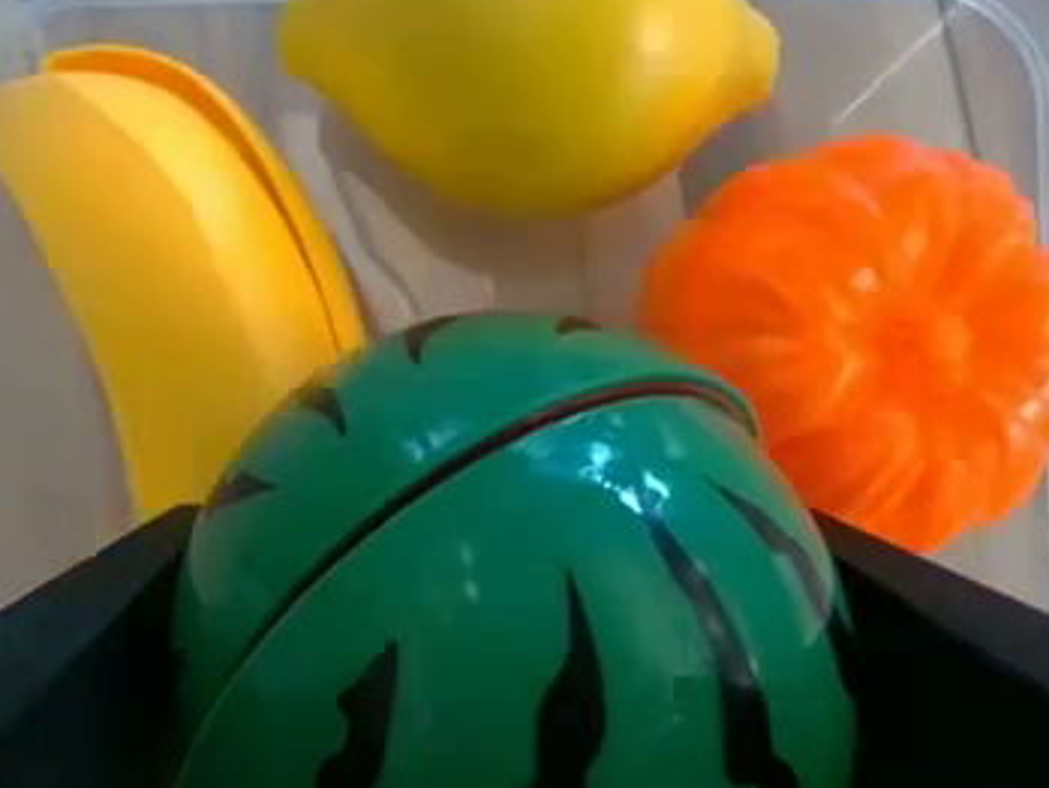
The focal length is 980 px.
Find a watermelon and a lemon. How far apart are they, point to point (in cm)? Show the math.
Watermelon: pixel (521, 633), depth: about 6.5 cm
Lemon: pixel (521, 31), depth: about 11.5 cm
Gap across the image: about 5.8 cm
Depth gap = 11.5 - 6.5 = 5.0 cm
Straight-line distance = sqrt(gap across the image^2 + depth gap^2) = sqrt(5.8^2 + 5.0^2) = 7.7 cm
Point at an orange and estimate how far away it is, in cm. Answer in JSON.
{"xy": [879, 329], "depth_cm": 11.5}
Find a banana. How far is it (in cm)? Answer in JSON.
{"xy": [160, 242], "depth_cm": 12.1}
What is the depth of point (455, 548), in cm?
6.8
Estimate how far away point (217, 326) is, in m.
0.12
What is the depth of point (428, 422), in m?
0.07
